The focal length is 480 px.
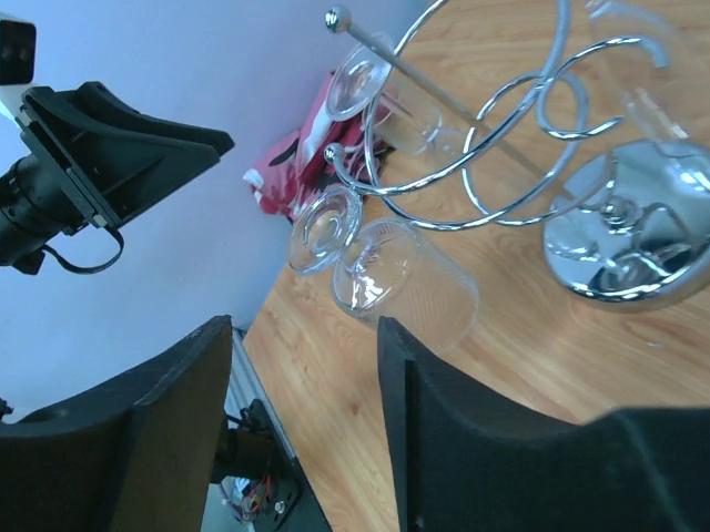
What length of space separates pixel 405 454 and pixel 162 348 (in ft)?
2.857

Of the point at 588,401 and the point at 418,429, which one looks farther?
the point at 588,401

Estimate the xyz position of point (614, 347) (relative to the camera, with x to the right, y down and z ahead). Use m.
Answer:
(0.201, 0.064, 0.384)

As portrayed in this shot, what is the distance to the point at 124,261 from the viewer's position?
2.558ft

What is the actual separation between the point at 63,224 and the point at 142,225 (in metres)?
0.459

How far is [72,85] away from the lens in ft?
2.145

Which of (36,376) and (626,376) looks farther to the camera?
(36,376)

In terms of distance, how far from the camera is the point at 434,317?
1.011 feet

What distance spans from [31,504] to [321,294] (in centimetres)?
67.7

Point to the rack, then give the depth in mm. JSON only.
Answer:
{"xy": [648, 227], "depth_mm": 377}

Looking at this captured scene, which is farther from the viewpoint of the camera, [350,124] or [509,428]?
[350,124]

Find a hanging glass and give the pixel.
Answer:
(401, 278)

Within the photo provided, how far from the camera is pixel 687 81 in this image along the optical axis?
0.416 metres

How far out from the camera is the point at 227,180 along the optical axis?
80.8cm

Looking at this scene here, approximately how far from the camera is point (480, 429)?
6.3 cm

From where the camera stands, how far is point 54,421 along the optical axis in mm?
66

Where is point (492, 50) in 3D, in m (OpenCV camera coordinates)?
(0.176, -0.279, 0.625)

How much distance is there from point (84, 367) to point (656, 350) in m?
0.848

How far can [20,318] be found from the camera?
0.738 meters
